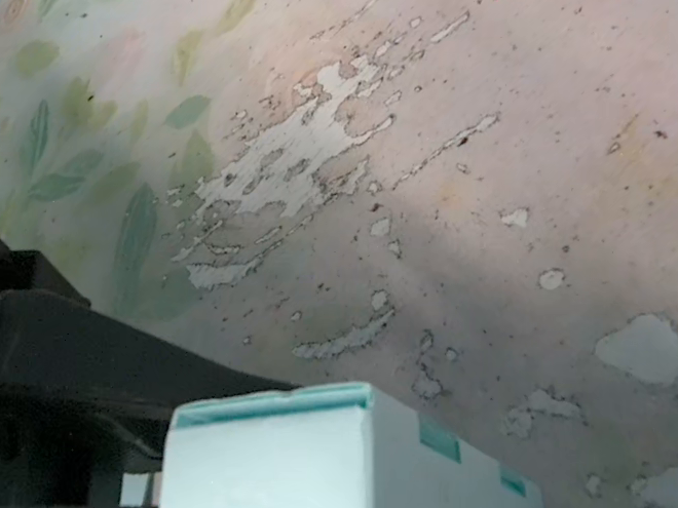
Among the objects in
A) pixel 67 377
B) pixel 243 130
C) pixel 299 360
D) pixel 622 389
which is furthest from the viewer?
pixel 243 130

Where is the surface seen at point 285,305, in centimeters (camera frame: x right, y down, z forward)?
(-2.0, 1.8, 25.6)

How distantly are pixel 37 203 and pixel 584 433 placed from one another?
29.8 cm

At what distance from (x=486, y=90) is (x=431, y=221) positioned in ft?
0.16

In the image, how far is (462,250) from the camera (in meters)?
0.23

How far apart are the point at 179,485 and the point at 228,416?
0.01 metres

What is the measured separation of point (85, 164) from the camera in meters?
0.36

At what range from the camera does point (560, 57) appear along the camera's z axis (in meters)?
0.23

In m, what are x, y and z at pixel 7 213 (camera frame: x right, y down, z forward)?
(-0.183, -0.020, 0.381)

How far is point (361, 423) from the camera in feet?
0.35

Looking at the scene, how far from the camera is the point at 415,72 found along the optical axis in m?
0.27

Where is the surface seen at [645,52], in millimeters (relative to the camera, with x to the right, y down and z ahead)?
(95, -58, 220)

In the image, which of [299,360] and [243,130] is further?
[243,130]

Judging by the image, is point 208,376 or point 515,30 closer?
point 208,376

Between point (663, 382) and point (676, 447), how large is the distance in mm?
16

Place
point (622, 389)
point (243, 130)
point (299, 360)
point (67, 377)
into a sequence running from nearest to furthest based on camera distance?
point (67, 377) → point (622, 389) → point (299, 360) → point (243, 130)

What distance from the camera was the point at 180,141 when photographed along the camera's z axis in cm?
32.5

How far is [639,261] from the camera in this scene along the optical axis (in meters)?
0.20

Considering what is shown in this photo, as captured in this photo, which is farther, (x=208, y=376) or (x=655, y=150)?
(x=655, y=150)

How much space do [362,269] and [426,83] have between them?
7.0cm

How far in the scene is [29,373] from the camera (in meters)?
0.13

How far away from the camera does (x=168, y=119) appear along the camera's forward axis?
335 millimetres

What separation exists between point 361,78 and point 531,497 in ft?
0.54
